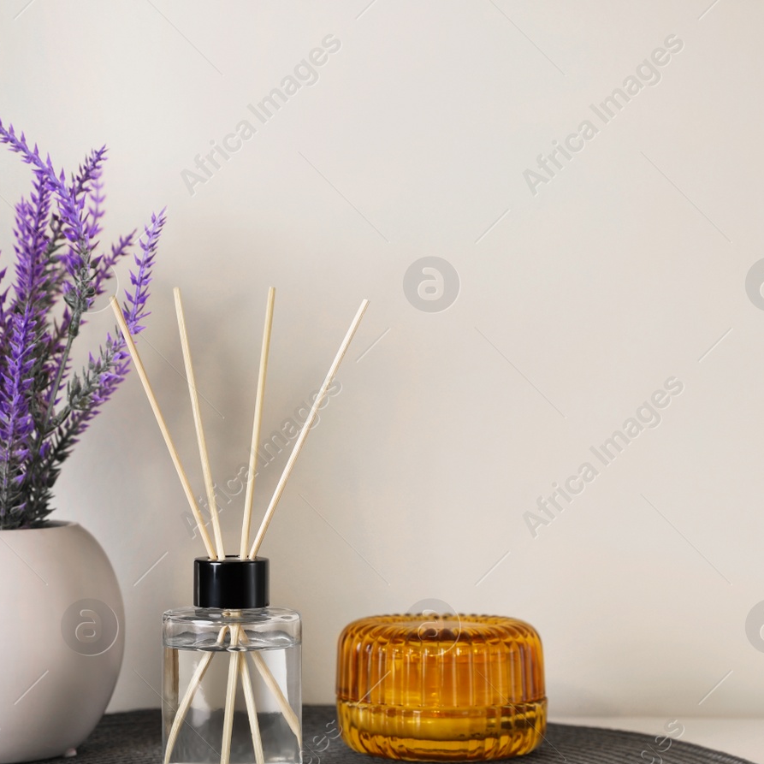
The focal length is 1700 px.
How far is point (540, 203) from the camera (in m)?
0.719
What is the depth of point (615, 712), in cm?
72.8
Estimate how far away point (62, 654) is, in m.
0.623
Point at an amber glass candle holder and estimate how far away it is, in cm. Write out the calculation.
Pixel: (442, 686)
Endpoints: (338, 684), (543, 691)
Apparent size = √((543 - 338)² + (691 - 684)²) = 205 px
Real size ≈ 7.7 cm
Distance from the camera = focal length × real size / apparent size = 1700 × 7.7 / 205 = 63.9 cm
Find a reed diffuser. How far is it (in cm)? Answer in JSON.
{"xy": [230, 622], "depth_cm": 60.7}
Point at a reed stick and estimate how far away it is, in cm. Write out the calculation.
Pixel: (257, 420)
Endpoints: (244, 554), (271, 287)
Apparent size = √((271 - 244)² + (554 - 287)²) = 268 px
Real size ≈ 10.0 cm
Distance from the camera = focal length × real size / apparent size = 1700 × 10.0 / 268 = 63.4 cm
